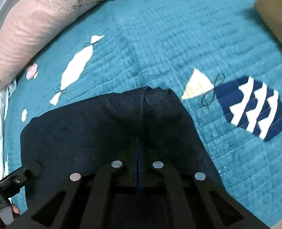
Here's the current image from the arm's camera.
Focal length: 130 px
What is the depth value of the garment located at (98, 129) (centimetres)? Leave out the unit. 12.4
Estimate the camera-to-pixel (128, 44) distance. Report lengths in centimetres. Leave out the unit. 16.5
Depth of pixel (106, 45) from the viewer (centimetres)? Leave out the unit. 18.2
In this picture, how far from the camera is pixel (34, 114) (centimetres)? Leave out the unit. 22.3
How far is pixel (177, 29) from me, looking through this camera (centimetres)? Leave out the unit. 14.2
